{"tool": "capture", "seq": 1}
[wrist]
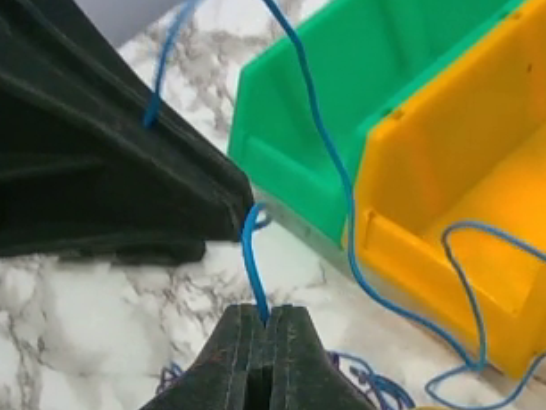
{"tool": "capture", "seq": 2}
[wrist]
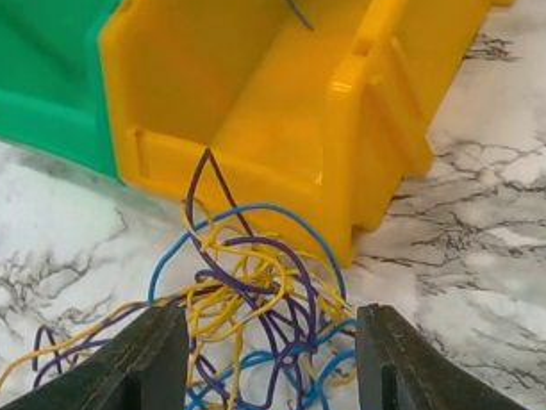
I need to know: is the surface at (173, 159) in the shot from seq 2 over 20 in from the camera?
no

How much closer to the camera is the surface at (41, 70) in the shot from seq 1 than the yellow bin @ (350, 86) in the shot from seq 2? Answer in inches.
1.9 in

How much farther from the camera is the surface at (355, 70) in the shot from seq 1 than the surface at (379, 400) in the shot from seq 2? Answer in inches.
14.1 in

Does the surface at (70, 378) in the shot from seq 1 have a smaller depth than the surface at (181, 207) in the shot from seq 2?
no

